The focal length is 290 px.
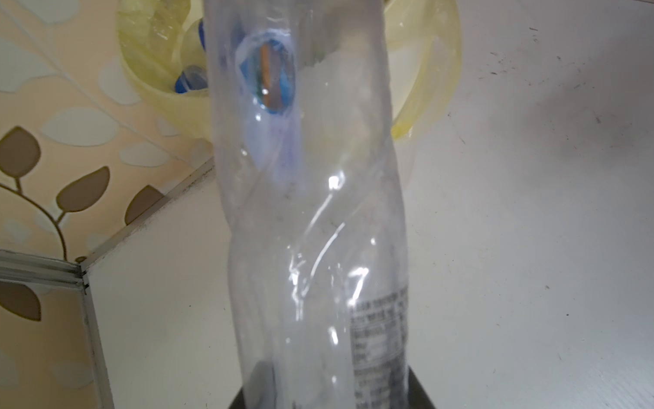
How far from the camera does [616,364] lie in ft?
0.977

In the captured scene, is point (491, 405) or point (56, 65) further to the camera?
point (56, 65)

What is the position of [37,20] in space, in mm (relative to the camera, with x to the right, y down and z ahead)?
(-320, -191, 334)

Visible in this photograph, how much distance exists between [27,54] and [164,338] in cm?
39.0

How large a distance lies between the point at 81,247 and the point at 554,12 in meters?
0.908

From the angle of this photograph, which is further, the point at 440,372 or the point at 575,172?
the point at 575,172

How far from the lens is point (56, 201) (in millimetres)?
479

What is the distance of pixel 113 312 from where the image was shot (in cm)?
50.4

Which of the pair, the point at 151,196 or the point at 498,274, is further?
the point at 151,196

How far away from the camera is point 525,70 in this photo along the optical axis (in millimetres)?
437

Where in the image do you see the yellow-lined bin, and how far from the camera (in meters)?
(427, 89), 0.233 meters

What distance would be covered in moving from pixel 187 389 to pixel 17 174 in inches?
14.93

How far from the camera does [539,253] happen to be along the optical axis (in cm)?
35.2

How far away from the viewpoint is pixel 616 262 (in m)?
0.327

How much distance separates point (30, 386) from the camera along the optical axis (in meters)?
0.418

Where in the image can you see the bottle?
(314, 224)

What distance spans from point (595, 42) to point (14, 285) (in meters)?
0.979

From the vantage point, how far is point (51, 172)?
44.8 centimetres

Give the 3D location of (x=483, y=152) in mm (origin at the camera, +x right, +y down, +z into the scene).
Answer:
(224, -69, 414)
